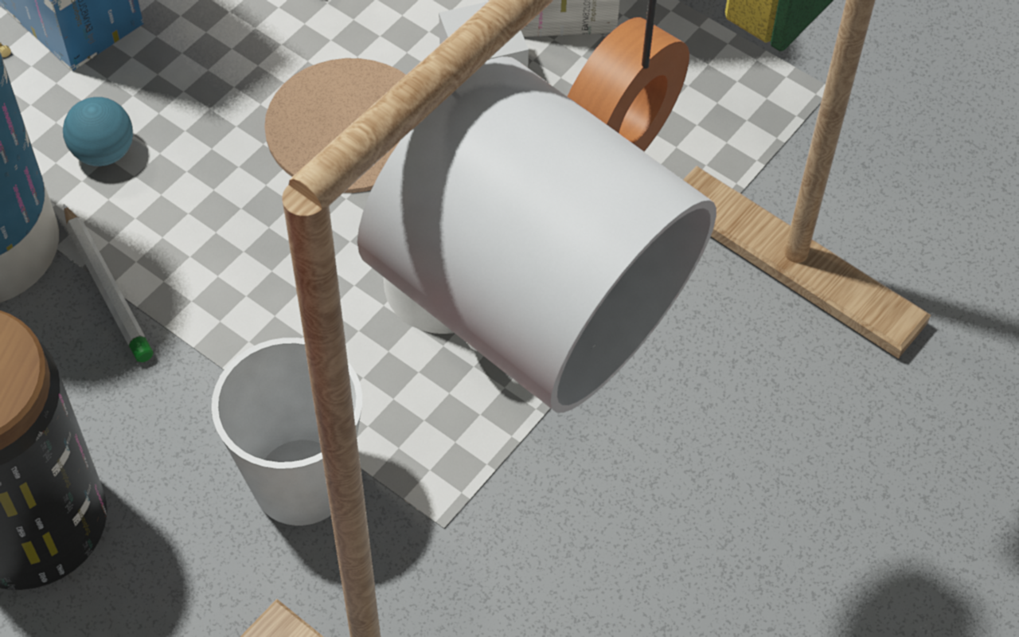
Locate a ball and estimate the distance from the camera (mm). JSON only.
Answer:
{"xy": [98, 130], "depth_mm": 1039}

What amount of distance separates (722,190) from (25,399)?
0.43 m

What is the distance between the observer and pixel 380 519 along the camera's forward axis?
95.1cm

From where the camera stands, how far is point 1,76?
0.92 metres

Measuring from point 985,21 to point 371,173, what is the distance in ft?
1.30

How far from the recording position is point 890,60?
44.18 inches

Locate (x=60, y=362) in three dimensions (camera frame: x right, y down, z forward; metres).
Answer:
(-0.245, 0.024, 0.999)

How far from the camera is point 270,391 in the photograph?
93.2cm

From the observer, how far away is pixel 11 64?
43.70 inches

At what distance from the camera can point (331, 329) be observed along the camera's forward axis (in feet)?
1.88

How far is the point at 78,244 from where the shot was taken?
103.1 centimetres

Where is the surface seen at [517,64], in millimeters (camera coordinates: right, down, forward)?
(2, -80, 580)

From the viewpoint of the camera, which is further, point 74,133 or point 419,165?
point 74,133

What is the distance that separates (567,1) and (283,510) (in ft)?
1.20

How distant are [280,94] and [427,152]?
0.56 meters

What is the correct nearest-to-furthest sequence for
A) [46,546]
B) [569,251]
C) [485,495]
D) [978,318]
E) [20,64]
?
1. [569,251]
2. [46,546]
3. [485,495]
4. [978,318]
5. [20,64]

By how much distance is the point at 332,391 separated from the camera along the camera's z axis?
60.4cm

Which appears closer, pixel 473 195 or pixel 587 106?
pixel 473 195
